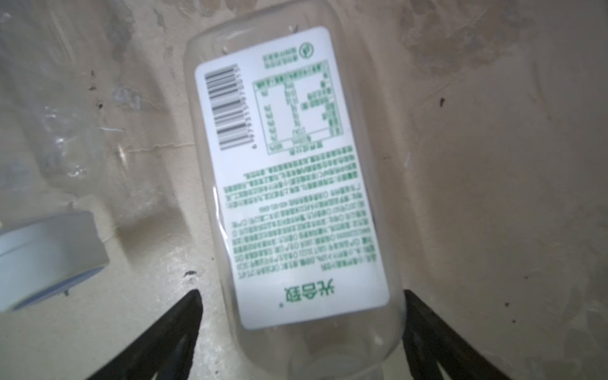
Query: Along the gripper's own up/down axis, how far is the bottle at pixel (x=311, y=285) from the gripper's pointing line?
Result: Up by 2.6cm
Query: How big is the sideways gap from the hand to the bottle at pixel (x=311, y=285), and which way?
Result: Right by 0.5cm
